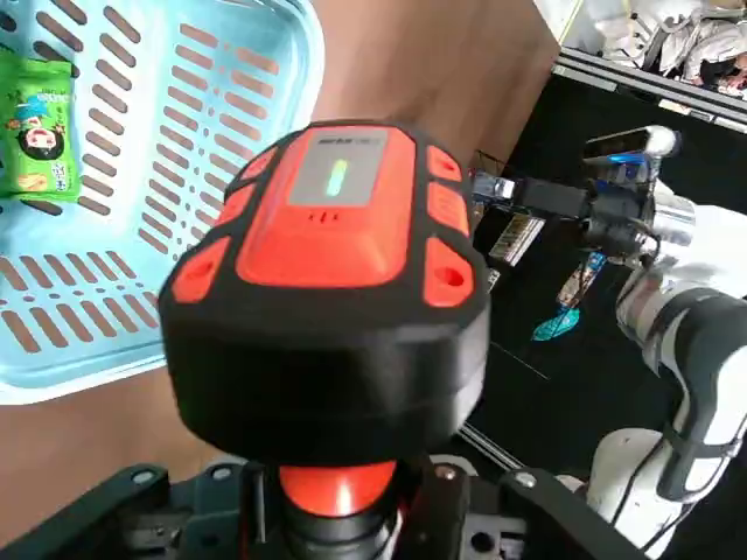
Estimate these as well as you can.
From the image, the width of the orange-and-black barcode scanner is estimated at 2 inches.
In this image, the depth of the orange-and-black barcode scanner is roughly 3 inches.
